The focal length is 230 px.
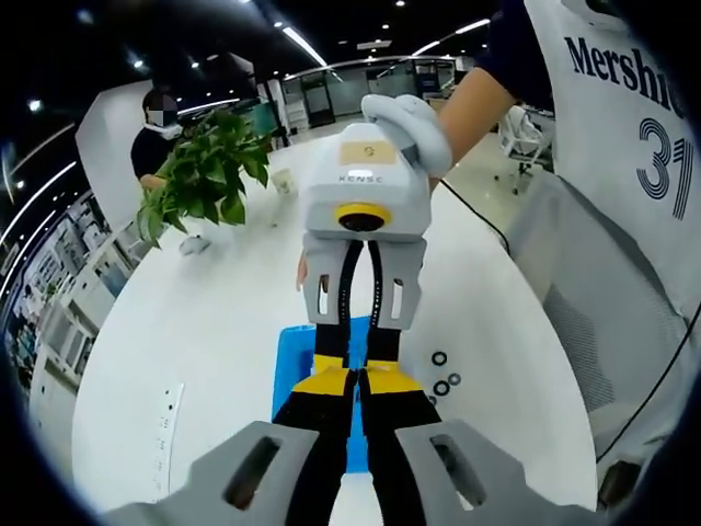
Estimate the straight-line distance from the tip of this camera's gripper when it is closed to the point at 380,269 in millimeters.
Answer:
68

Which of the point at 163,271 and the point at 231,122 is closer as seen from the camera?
the point at 231,122

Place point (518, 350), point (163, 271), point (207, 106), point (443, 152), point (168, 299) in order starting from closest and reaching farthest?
1. point (443, 152)
2. point (518, 350)
3. point (168, 299)
4. point (163, 271)
5. point (207, 106)

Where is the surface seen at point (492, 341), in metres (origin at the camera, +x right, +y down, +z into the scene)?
(0.177, 0.099, 0.245)

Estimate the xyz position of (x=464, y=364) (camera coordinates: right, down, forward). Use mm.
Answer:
(133, 120, 235)

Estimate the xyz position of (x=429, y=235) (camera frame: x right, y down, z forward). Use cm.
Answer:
(14.6, -5.5, 42.6)

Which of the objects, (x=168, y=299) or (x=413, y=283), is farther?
(x=168, y=299)

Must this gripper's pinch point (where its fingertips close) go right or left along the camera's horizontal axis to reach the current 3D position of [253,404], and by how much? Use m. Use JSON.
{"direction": "left", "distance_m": 0.134}

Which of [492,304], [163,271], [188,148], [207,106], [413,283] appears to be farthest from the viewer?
[207,106]

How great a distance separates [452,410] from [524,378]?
98 mm

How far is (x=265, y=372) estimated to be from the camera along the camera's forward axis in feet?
0.91

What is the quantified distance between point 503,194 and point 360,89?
4.89 meters

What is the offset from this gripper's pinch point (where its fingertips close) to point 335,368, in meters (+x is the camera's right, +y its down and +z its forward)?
(-0.016, 0.011, 0.027)

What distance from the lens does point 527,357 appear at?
21.2cm

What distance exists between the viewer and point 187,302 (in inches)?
16.32

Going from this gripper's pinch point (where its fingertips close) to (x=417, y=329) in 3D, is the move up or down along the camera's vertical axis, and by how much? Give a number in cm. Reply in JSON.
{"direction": "down", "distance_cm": 2.8}

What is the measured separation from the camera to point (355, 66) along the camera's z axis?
4.24 m

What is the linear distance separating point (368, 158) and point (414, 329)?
0.24m

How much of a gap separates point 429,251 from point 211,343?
1.356 ft

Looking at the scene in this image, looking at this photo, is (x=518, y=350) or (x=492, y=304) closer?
(x=518, y=350)

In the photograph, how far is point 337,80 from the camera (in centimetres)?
454.5

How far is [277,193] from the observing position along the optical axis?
74.9cm

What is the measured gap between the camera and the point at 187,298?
42.4 centimetres

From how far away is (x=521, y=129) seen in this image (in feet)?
4.60

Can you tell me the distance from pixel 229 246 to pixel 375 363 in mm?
552

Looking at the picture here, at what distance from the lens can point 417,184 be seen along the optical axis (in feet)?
0.33

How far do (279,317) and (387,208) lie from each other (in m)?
0.30
